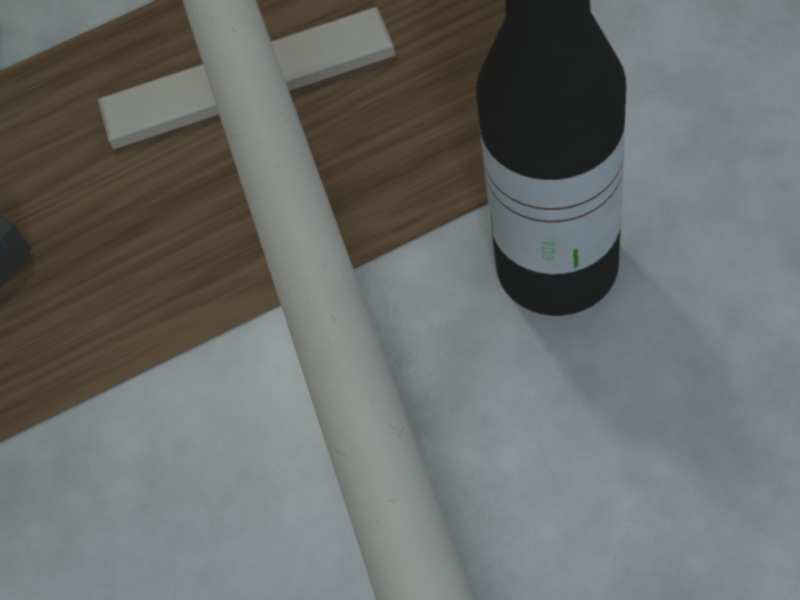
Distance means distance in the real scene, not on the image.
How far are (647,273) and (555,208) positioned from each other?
106 mm

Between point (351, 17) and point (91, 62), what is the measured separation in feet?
0.492

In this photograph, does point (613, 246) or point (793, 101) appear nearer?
point (613, 246)

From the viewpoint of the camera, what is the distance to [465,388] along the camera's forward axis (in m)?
0.631

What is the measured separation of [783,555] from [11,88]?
479mm

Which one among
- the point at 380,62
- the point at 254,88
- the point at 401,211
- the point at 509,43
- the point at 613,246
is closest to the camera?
the point at 254,88

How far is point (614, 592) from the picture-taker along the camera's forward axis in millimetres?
575

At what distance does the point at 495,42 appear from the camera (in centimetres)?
52.0

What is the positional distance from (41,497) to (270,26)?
291 mm

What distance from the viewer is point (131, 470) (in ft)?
2.070

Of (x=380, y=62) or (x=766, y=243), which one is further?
(x=380, y=62)

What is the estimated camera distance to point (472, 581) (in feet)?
1.920

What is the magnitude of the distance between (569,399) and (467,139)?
0.514 feet

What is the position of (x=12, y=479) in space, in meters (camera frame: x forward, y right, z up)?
(0.636, -0.183, -0.085)

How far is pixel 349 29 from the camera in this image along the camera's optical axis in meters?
0.729

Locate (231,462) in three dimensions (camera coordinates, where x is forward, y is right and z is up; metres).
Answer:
(0.627, -0.079, -0.076)

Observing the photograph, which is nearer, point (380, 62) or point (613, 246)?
point (613, 246)

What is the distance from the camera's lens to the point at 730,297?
2.092 feet

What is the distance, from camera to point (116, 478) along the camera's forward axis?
0.630 meters

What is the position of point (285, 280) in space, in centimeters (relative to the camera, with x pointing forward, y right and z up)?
(37.1, -3.2, 0.5)

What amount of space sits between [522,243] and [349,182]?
0.133 metres

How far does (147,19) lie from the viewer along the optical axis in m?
0.767

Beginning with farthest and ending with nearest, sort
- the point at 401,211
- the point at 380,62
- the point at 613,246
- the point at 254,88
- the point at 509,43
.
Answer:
the point at 380,62, the point at 401,211, the point at 613,246, the point at 509,43, the point at 254,88
